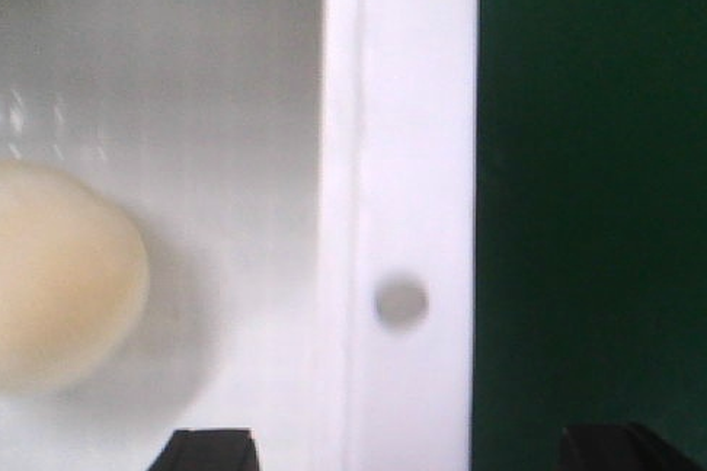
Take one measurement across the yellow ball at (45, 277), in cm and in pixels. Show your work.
Real size ≈ 7.7 cm
Opposite edges: (45, 167), (45, 391)
Apparent size = 391 - 167 = 224 px
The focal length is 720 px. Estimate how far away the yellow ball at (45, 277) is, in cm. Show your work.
Depth = focal length * real size / apparent size = 720 * 7.7 / 224 = 24.8 cm
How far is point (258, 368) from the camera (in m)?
0.30
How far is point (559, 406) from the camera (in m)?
0.30
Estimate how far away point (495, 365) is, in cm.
30.4
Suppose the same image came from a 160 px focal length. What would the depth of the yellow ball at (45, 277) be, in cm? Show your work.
Depth = focal length * real size / apparent size = 160 * 7.7 / 224 = 5.5 cm
